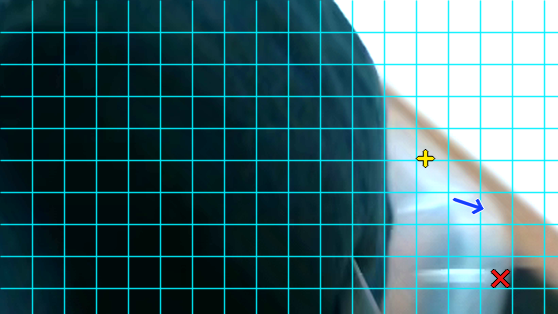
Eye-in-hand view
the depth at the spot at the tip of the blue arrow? 40.2cm
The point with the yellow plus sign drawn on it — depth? 38.9cm
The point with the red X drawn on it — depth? 32.8cm
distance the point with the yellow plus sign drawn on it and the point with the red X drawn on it 11.4cm
